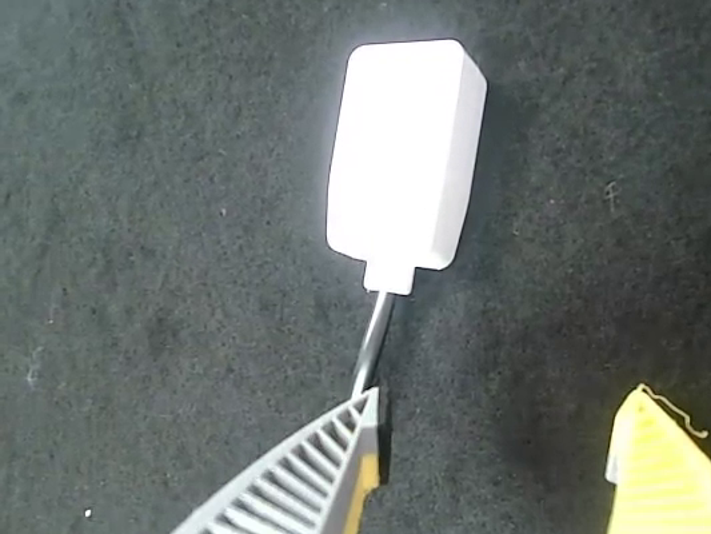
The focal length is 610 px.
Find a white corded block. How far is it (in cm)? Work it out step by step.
Pixel: (404, 152)
Endpoints: (383, 289), (422, 42)
Size in pixels = √((422 - 383)² + (289 - 42)²) = 250 px
Real size ≈ 5.7 cm
Depth = focal length × real size / size in pixels = 610 × 5.7 / 250 = 13.9 cm
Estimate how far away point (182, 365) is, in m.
0.181
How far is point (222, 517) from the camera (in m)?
0.089
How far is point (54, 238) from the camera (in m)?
0.208
